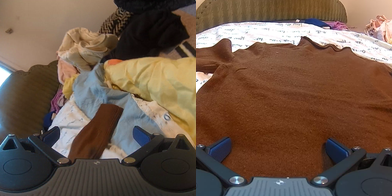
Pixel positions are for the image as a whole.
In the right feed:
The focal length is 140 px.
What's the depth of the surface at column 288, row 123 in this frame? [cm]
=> 15.5
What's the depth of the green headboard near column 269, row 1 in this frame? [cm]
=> 101.3
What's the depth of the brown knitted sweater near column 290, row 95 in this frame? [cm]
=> 19.5
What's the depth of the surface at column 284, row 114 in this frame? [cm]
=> 16.5
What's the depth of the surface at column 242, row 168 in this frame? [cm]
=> 10.7
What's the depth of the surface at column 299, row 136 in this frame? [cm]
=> 14.4
